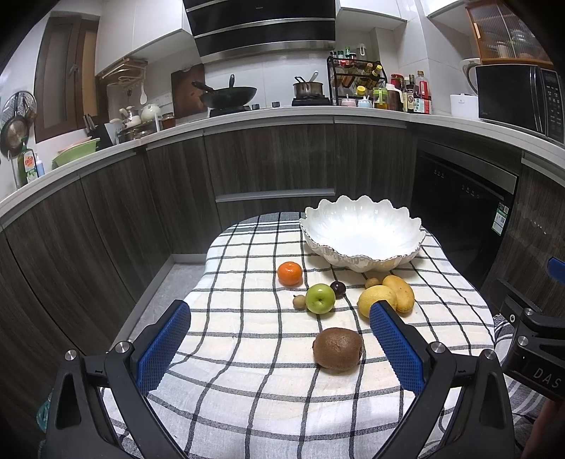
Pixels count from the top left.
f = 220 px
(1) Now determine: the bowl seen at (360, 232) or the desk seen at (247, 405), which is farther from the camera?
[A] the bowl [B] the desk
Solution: A
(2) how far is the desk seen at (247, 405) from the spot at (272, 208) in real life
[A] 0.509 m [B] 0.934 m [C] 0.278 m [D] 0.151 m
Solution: B
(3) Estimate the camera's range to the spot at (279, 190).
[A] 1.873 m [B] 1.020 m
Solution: B
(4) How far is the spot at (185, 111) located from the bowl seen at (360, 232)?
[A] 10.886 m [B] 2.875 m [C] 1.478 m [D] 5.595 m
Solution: C
